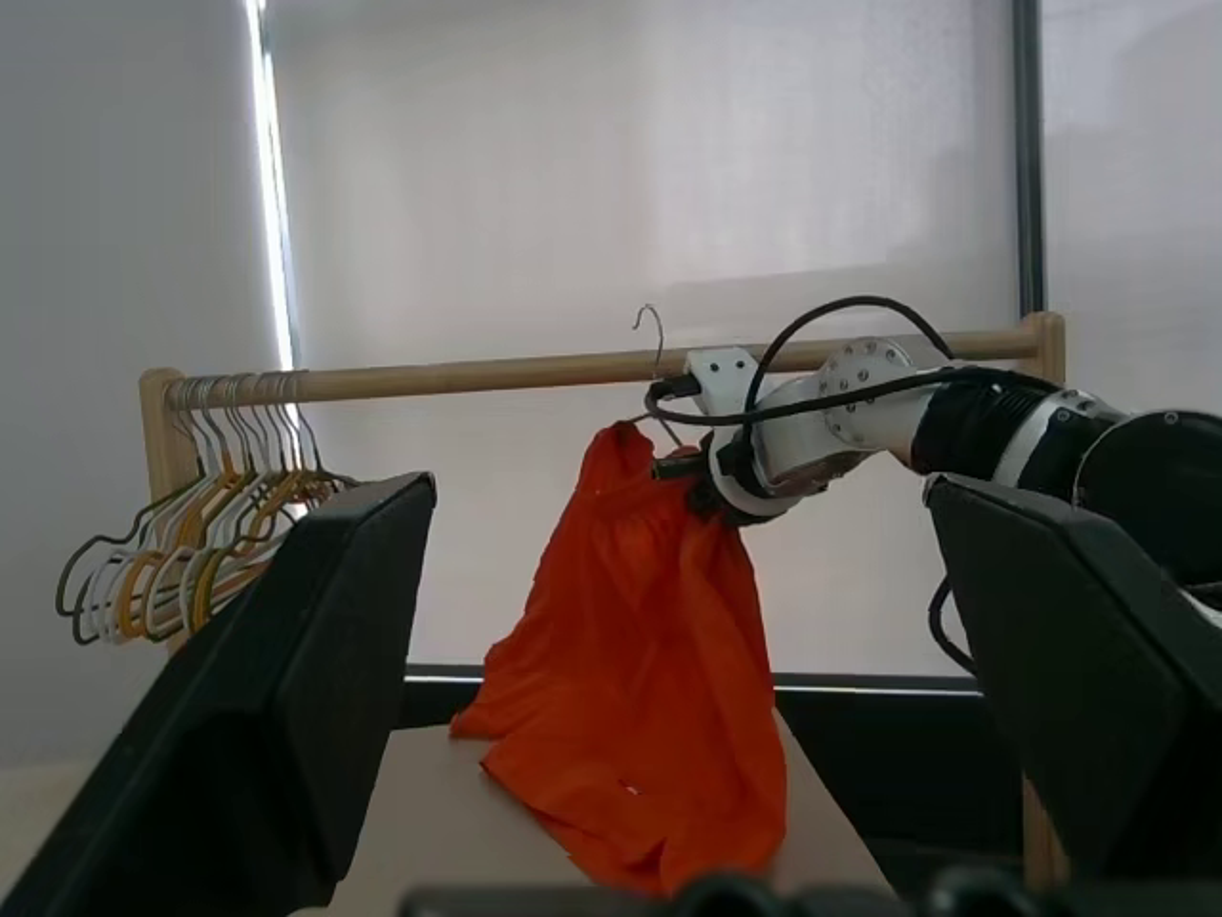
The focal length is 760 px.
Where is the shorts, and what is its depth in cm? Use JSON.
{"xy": [640, 717], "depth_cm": 57.8}
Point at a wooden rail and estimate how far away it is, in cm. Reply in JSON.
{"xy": [480, 373], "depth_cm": 72.2}
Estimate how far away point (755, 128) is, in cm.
105.0
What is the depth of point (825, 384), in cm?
41.7
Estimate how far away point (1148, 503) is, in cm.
28.0
